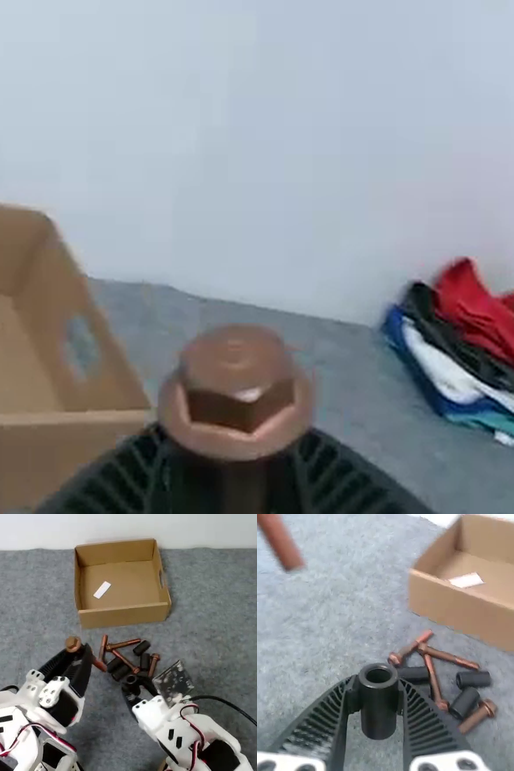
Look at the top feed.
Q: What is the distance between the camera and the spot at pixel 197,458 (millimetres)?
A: The camera is 109 mm from the spot at pixel 197,458.
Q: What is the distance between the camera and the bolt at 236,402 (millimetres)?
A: The camera is 105 mm from the bolt at 236,402.
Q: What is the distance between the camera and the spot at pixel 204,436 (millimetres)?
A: The camera is 107 mm from the spot at pixel 204,436.
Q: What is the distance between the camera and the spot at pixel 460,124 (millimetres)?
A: The camera is 689 mm from the spot at pixel 460,124.
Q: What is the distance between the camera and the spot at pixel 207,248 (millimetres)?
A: The camera is 659 mm from the spot at pixel 207,248.
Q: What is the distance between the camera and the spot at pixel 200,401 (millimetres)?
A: The camera is 107 mm from the spot at pixel 200,401.
